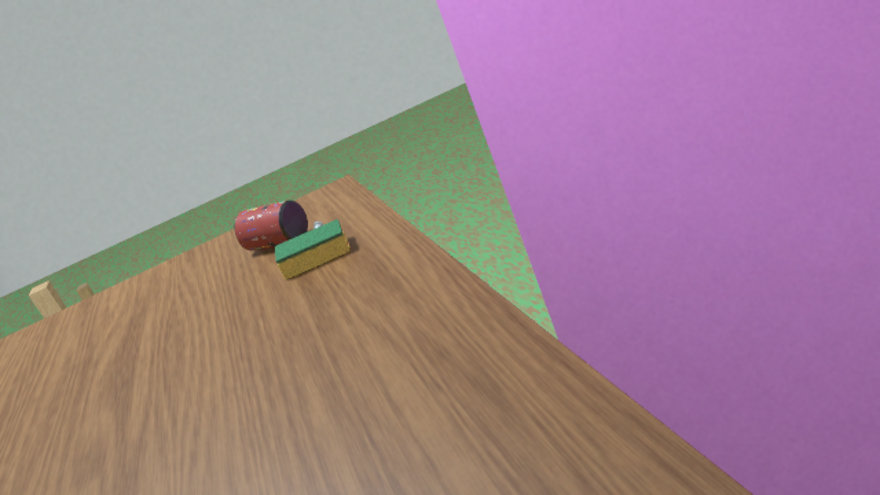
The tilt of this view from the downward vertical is 68°.
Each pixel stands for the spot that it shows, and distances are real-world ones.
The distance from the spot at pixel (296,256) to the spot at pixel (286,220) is 0.14 m.
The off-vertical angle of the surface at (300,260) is 1°.
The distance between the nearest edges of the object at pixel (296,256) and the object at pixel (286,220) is 0.06 m.
